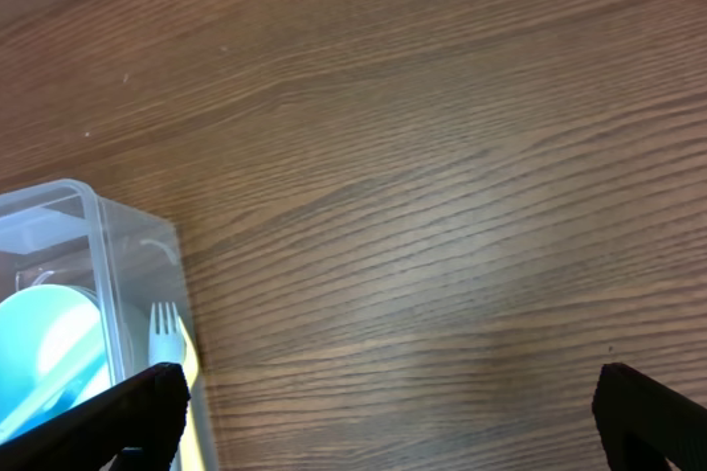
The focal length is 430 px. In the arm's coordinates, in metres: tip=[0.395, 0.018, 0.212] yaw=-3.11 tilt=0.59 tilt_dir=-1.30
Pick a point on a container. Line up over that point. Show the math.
Container: at (50, 234)
Spot straight below the gripper: (432, 322)
Error right in the picture ≈ -0.289 m
Error up in the picture ≈ 0.061 m
Picture right, in the arm's axes = (cos(yaw), sin(yaw)) = (cos(-3.11), sin(-3.11)) = (-1.000, -0.032)
Picture up, in the arm's axes = (-sin(yaw), cos(yaw)) = (0.032, -1.000)
Move = error right · picture right + error up · picture up = -0.289 · (-1.000, -0.032) + 0.061 · (0.032, -1.000) = (0.291, -0.052) m
Goal = tip + move = (0.395, 0.018) + (0.291, -0.052) = (0.686, -0.034) m
Distance to move = √(0.291² + (-0.052)²) = 0.296 m
Lined up before the move (within 0.02 m)? 0.296 ≥ 0.02, so no
